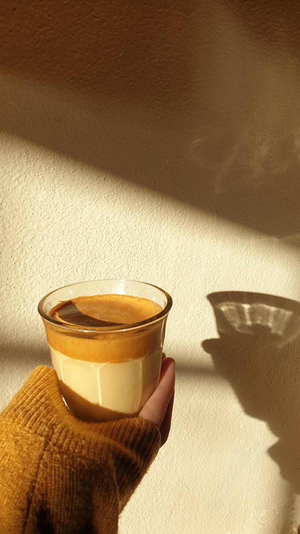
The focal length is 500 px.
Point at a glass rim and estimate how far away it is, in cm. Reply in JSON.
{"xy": [104, 328], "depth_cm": 30.5}
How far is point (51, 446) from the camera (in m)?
0.316
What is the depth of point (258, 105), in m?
0.460
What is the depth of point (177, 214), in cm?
45.3
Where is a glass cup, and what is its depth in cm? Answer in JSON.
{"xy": [106, 352], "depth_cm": 31.4}
